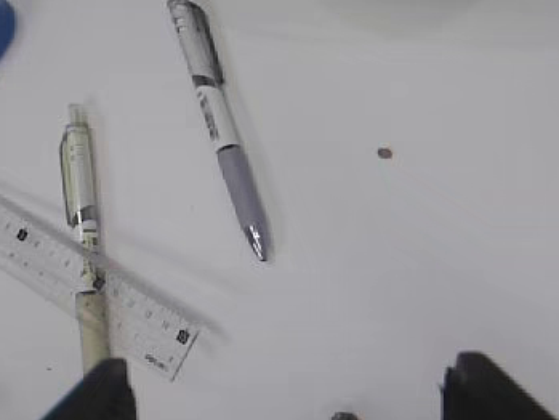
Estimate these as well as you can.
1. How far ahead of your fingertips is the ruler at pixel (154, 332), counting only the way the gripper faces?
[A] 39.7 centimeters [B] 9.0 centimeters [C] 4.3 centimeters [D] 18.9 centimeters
[D] 18.9 centimeters
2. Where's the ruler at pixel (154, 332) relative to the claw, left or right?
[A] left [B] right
[A] left
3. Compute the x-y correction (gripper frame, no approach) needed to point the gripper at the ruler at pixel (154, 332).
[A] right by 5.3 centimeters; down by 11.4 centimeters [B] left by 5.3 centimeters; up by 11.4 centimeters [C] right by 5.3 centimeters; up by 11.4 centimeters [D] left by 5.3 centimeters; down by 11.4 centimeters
[D] left by 5.3 centimeters; down by 11.4 centimeters
